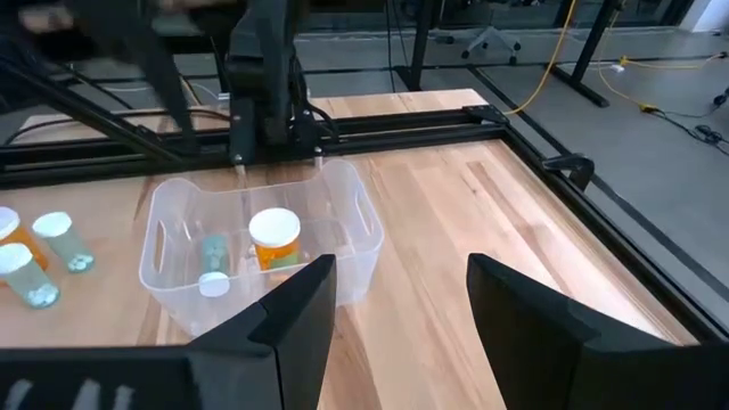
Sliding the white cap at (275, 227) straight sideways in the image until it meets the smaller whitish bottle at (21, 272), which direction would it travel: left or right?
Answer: left
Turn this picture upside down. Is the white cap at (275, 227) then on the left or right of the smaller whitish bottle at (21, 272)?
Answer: left
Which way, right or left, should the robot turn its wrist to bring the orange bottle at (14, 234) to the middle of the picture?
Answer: left
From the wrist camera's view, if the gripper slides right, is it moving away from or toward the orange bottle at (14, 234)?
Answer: away from
